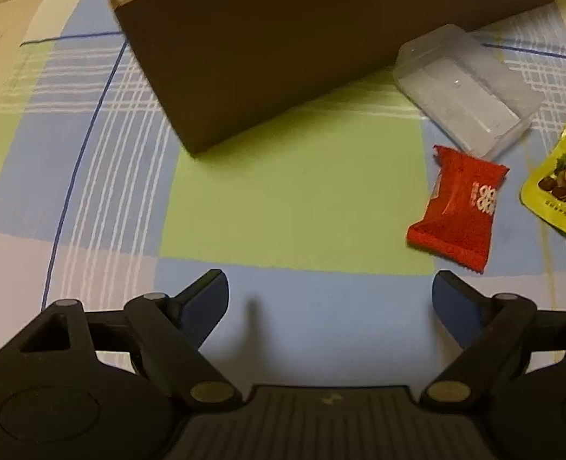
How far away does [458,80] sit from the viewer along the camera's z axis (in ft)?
0.77

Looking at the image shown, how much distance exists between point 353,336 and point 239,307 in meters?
0.06

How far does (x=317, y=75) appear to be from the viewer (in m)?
0.22

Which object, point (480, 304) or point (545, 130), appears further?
point (545, 130)

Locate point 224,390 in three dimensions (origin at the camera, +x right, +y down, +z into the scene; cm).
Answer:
(-1.1, 2.8, 6.7)

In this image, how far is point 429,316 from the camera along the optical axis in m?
0.20

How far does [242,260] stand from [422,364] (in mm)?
107

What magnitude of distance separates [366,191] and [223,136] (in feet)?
0.30

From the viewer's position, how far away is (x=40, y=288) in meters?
0.21

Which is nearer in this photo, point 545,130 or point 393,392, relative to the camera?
point 393,392

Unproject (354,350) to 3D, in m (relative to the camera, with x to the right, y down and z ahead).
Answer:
(0.034, 0.061, 0.195)

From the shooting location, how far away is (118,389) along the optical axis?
0.211 feet

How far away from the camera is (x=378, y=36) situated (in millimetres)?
213

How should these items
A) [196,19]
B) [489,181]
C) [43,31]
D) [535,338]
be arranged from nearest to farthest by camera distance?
[535,338]
[196,19]
[489,181]
[43,31]

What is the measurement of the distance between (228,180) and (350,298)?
0.10m

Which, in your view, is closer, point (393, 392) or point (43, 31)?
point (393, 392)

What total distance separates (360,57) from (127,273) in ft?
0.61

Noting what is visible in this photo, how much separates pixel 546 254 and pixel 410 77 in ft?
0.47

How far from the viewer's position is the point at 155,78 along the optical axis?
0.543 feet

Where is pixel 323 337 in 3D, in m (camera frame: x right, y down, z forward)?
(0.019, 0.054, 0.198)

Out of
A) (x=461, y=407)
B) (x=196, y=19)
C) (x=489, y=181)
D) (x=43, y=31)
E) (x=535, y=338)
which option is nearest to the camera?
(x=461, y=407)

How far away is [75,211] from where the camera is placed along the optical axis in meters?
0.23

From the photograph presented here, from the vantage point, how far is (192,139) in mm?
222
